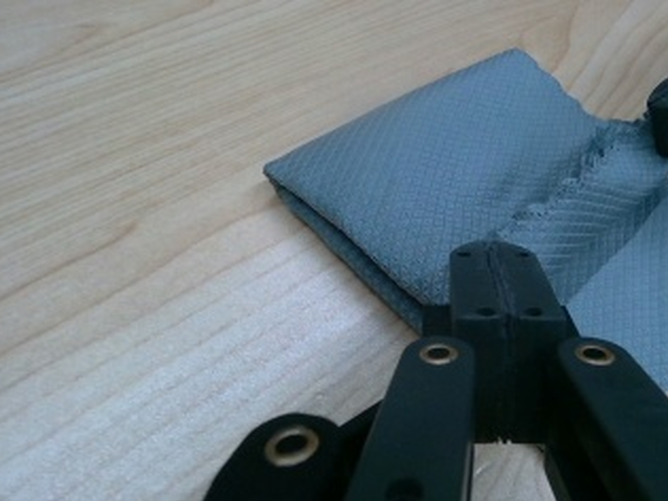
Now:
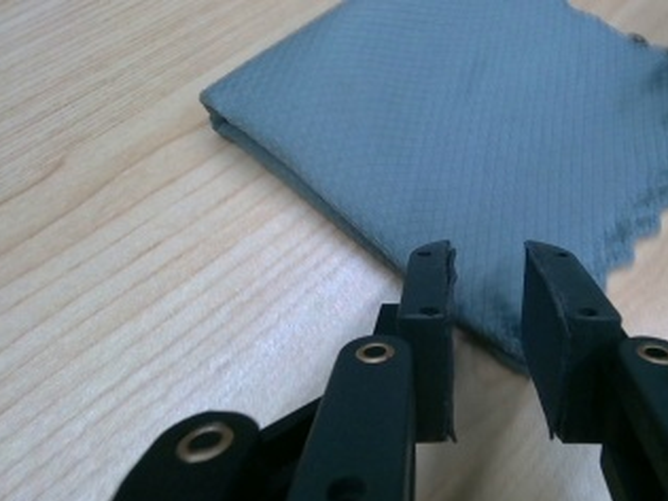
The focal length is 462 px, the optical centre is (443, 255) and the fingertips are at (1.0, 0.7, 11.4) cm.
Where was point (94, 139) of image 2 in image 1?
[166, 205]
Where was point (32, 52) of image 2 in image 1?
[110, 108]
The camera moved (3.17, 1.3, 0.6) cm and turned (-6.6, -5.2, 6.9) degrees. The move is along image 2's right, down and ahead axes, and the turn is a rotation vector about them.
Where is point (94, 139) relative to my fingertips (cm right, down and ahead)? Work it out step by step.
In image 1: (166, 205)
Lens distortion: small
Corrected for the turn = (166, 205) rotated by (6.6, 5.2, -6.9) degrees = (210, 185)
Disparity in x = 210 - 94 = 116 px
Pixels from centre = 210 - 443 = -233 px
Depth = (focal length * move right - pixels from centre * move ahead) / disparity = (462 * 3.17 - (-233) * 0.6) / 116 = (1464.54 - (-139.8)) / 116 = 1604.34 / 116 = 13.8 cm
Right of the camera: about -10.6 cm
Down from the camera: about -3.5 cm
From the fingertips = (right, down, depth) - fingertips = (-10.6, -3.5, 13.8) - (1.0, 0.7, 11.4) = (-11.6, -4.2, 2.4) cm
If I closed now, would that point be between the fingertips? no
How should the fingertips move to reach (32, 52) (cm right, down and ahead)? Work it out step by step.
In image 1: (110, 108)
Lens distortion: small
Corrected for the turn = (110, 108) rotated by (6.6, 5.2, -6.9) degrees = (141, 97)
Disparity in x = 141 - 32 = 109 px
Pixels from centre = 141 - 443 = -302 px
Depth = (focal length * move right - pixels from centre * move ahead) / disparity = (462 * 3.17 - (-302) * 0.6) / 109 = (1464.54 - (-181.2)) / 109 = 1645.74 / 109 = 15.1 cm
Right of the camera = (x - centre x) * depth / focal length = (32 - 443) * 15.1 / 462 = -13.4 cm
Down from the camera = (y - centre y) * depth / focal length = (52 - 255) * 15.1 / 462 = -6.6 cm
From the fingertips = (right, down, depth) - fingertips = (-13.4, -6.6, 15.1) - (1.0, 0.7, 11.4) = (-14.4, -7.3, 3.7) cm
If I closed now, would that point be between the fingertips? no
